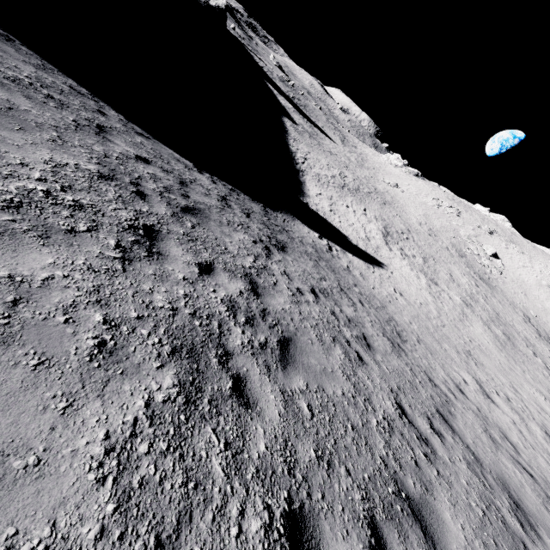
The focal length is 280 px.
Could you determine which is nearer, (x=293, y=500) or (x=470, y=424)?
(x=293, y=500)

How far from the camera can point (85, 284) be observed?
2713 millimetres

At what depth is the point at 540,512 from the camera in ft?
19.1

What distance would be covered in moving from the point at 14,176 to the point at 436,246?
4271 centimetres

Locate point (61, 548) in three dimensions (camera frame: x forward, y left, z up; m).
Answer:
(1.36, 1.06, -1.36)

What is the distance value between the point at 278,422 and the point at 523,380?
2122 cm

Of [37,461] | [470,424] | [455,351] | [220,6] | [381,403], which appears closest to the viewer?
[37,461]

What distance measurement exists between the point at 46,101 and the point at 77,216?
156 inches

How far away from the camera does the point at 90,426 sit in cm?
184

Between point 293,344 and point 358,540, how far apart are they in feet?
8.41

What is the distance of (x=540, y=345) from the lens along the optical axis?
27.6m

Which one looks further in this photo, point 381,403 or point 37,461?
point 381,403

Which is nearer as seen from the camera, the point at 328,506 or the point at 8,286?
the point at 8,286

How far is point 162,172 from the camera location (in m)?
7.33

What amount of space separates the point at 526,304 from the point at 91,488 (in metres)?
54.1

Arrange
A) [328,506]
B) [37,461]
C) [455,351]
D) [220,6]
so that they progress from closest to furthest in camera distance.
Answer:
1. [37,461]
2. [328,506]
3. [455,351]
4. [220,6]

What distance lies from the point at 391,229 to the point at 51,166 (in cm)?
3321

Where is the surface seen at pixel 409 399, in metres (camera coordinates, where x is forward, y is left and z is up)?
(6.29, -3.08, -2.84)

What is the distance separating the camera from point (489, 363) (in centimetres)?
1622

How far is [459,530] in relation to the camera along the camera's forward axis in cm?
368

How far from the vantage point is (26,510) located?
1.38m

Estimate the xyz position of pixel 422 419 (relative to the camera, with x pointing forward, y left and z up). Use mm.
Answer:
(5824, -3121, -3067)

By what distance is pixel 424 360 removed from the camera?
34.0 ft
